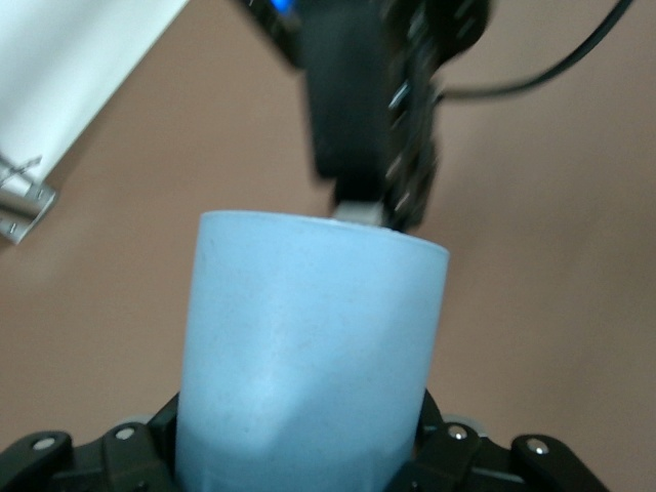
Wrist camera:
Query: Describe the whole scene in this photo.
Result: A light blue, cup-like cylinder stands in the foreground between black gripper parts with metal screws. Behind it, a dark mechanical arm with a cable reaches down towards its rim. The background is a plain, blurry brown surface, with a white panel and a metal fitting at the upper left.
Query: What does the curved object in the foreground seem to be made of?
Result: Smooth plastic, by the look of it
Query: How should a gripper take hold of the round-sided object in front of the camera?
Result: Close the fingers evenly around its sides with gentle pressure so it doesn't slip or deform.
Query: How far into the scene is the pale cylinder seen at 309,358, counting from the camera? No need to be exact. Answer in a sentence.
Result: The pale cylinder seen at 309,358 appears at a camera distance of 0.10 m.
Query: How much greater is the camera distance to the point at 196,93 than to the point at 504,296? No need to be exact. Answer in a sentence.
Result: The depth of the point at 196,93 exceeds that of the point at 504,296 by 0.08 m.
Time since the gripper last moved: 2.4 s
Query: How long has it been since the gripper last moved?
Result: 2.4 seconds
